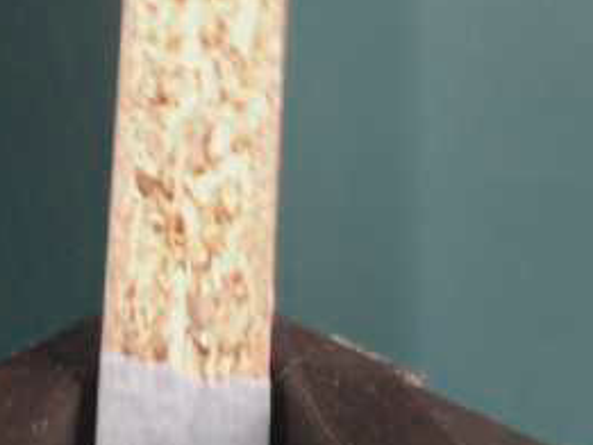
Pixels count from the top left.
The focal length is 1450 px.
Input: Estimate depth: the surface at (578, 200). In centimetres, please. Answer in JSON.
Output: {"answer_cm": 20.6}
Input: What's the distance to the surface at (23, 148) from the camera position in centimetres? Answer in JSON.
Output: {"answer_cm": 20.8}
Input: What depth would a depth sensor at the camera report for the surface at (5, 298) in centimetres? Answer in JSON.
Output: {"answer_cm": 20.4}
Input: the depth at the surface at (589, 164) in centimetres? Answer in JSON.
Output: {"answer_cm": 20.7}
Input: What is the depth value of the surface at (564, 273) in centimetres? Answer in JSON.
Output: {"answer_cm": 20.5}
